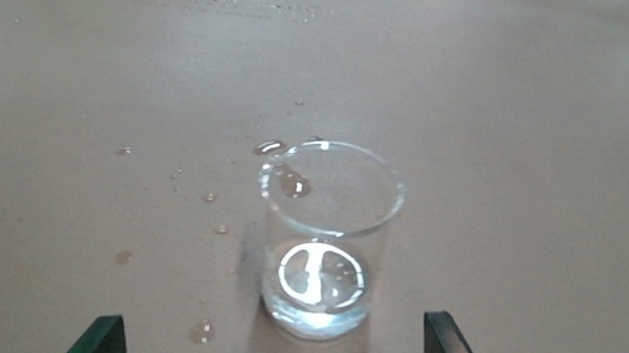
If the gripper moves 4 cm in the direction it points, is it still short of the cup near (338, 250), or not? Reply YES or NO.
YES.

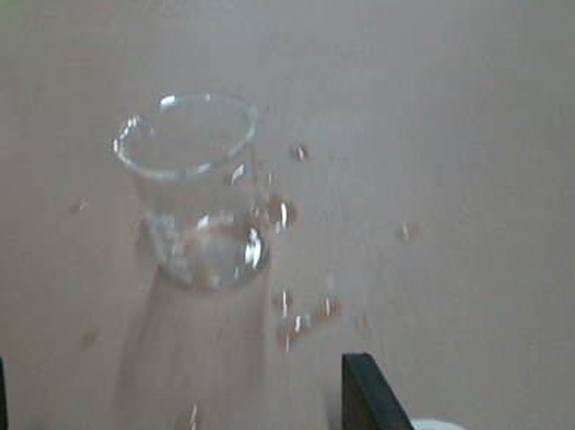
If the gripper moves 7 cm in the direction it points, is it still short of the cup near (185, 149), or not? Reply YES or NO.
YES.

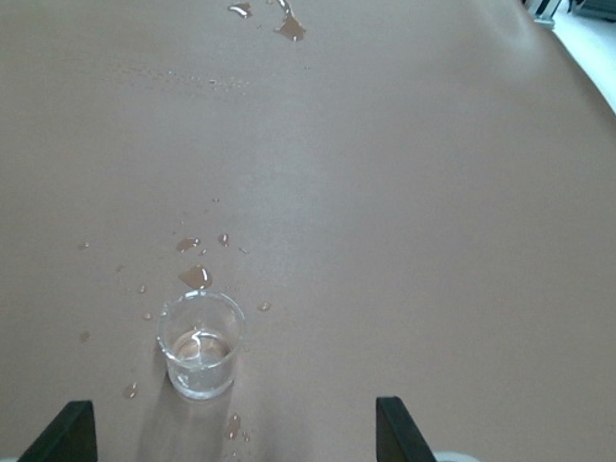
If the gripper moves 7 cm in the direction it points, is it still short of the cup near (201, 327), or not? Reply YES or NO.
YES.

